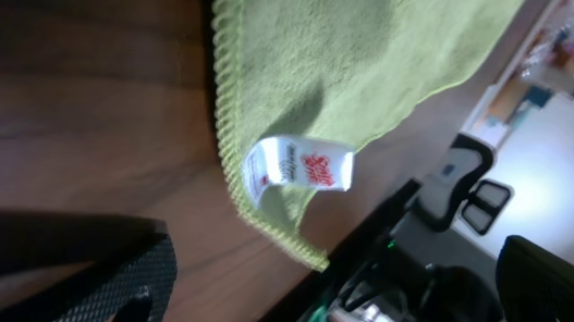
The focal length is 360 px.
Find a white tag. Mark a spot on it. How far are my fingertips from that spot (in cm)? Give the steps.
Where the fingertips would meet: at (328, 251), depth ≈ 9.5 cm
White tag: at (289, 159), depth ≈ 10.6 cm
Forward = object depth - fingertip depth = 10.6 - 9.5 = 1.1 cm
Right of the fingertips ≈ -1.2 cm
Down from the fingertips ≈ -2.4 cm
Distance = sqrt(forward^2 + right^2 + down^2) = sqrt(1.1^2 + (-1.2)^2 + (-2.4)^2) = 2.9 cm
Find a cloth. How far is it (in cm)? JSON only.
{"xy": [364, 13], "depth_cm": 11.3}
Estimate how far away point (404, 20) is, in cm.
14.3
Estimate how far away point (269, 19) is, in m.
0.079
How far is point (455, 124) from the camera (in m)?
0.678
